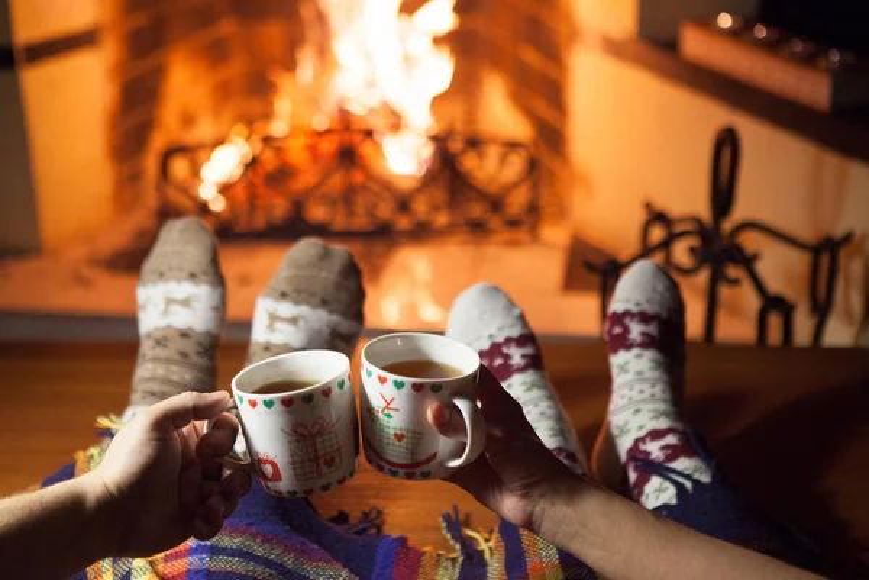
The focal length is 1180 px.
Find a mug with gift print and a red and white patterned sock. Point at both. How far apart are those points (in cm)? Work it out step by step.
Mug with gift print: at (410, 400), depth ≈ 81.9 cm
Red and white patterned sock: at (648, 380), depth ≈ 115.4 cm
Offset in the image plane ≈ 22.6 cm
Depth offset = 115.4 - 81.9 = 33.5 cm
Straight-line distance = sqrt(offset in the image plane^2 + depth offset^2) = sqrt(22.6^2 + 33.5^2) = 40.4 cm
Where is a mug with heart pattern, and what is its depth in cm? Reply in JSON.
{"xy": [299, 422], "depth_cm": 82.2}
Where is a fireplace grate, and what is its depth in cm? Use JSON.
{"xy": [358, 187], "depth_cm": 217.0}
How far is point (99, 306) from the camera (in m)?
1.933
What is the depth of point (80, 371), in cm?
132.6
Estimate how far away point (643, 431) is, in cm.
108.8
